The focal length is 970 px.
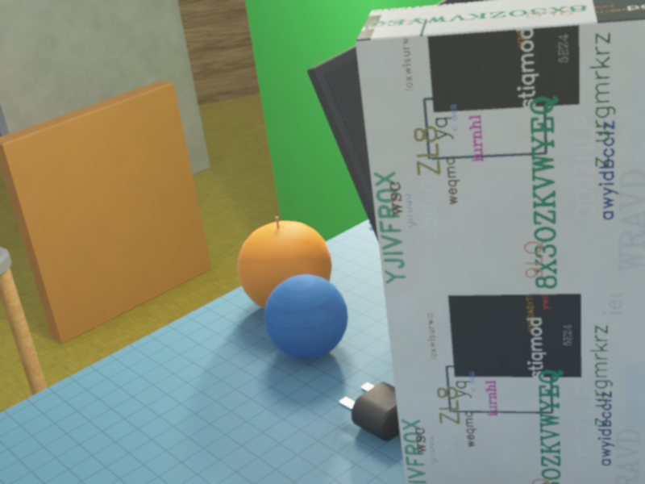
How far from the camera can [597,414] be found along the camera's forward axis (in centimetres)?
57.5

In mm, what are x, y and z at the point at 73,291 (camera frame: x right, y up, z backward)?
(-559, -111, -2170)

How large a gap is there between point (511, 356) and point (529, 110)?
0.499 ft

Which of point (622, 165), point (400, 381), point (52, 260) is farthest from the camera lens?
point (52, 260)

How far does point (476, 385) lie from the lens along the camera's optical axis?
58.1 cm

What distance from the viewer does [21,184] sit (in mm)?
2016

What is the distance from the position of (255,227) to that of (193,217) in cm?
30.1

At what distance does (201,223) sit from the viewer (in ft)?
7.732

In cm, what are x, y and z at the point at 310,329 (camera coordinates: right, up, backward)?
(-0.9, -6.6, -73.4)

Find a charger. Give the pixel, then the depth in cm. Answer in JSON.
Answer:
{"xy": [375, 410], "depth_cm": 66.3}

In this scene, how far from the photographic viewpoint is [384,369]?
747 millimetres

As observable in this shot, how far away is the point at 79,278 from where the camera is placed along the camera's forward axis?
217.0 centimetres

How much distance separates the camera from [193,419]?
0.721m

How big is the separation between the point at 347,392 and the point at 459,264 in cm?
21.6

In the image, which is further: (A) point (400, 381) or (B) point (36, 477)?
(B) point (36, 477)

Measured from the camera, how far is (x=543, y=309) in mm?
548

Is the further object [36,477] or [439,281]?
[36,477]

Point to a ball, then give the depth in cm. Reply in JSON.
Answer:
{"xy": [305, 317], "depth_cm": 73.3}

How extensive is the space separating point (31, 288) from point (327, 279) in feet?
5.898
